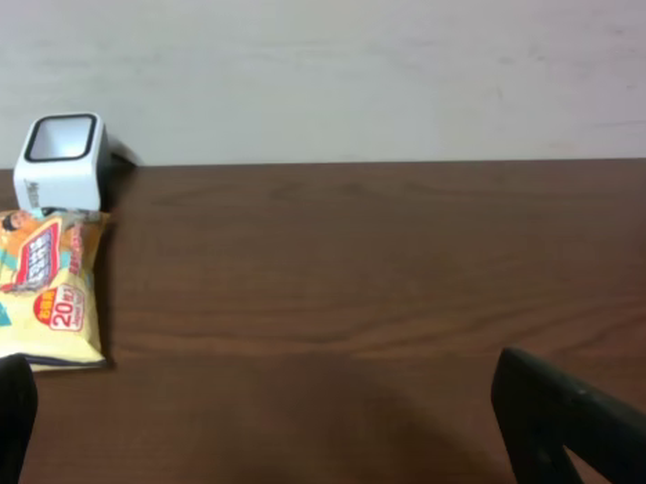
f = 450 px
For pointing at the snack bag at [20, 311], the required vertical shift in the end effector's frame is down.
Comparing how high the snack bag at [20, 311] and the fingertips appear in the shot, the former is higher.
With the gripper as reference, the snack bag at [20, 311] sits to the left.
